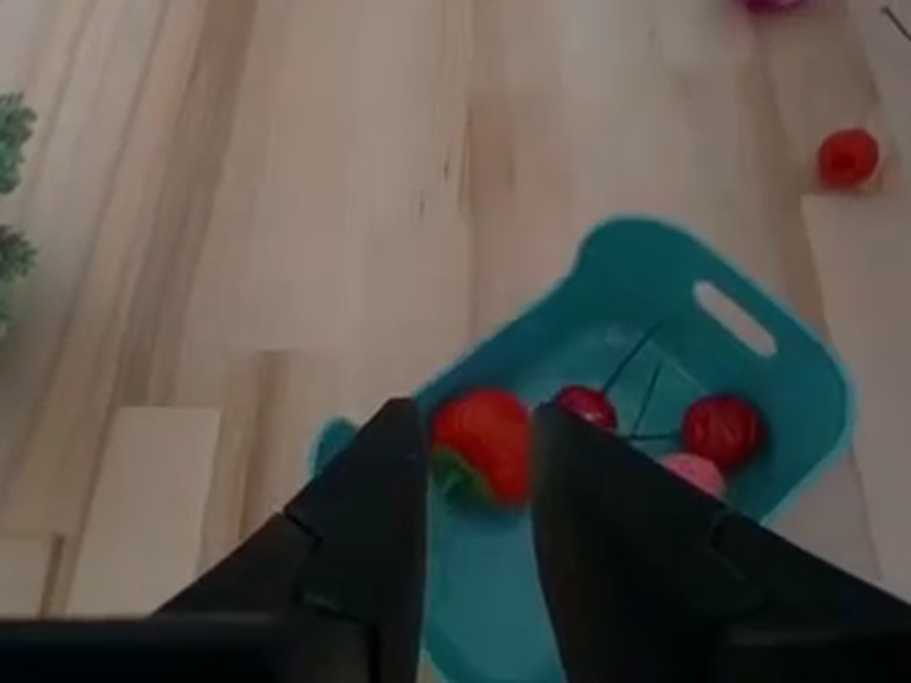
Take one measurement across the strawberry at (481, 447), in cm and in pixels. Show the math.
Actual size ≈ 3.4 cm
Endpoints: (481, 391), (481, 494)
Size in pixels = 494 - 391 = 103 px
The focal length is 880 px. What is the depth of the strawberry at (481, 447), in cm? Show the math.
Distance from the camera = focal length · actual size / size in pixels = 880 · 3.4 / 103 = 29.0 cm
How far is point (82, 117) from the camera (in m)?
0.418
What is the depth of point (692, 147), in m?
0.388
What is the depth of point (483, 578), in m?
0.290
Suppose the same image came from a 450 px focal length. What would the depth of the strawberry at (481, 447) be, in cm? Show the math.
Distance from the camera = focal length · actual size / size in pixels = 450 · 3.4 / 103 = 14.9 cm
